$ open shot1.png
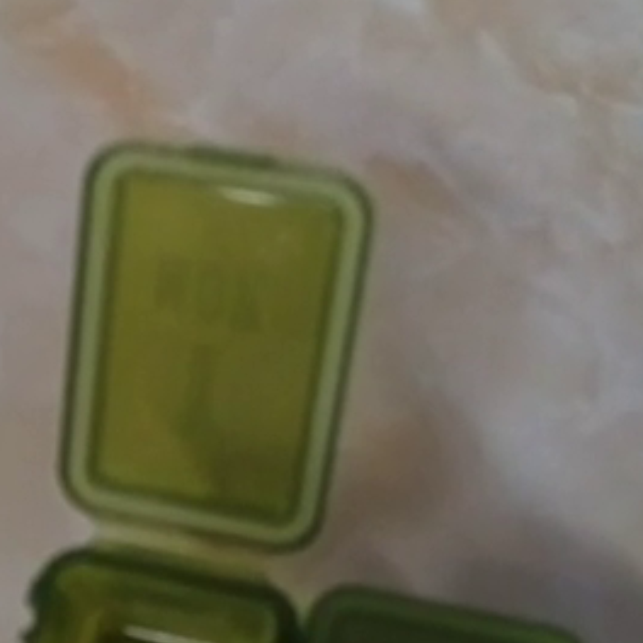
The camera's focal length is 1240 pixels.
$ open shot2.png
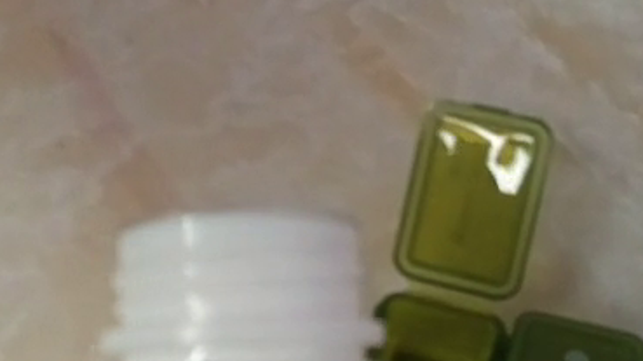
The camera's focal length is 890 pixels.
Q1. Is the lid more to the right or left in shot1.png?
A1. left

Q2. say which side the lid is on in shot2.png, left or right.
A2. right

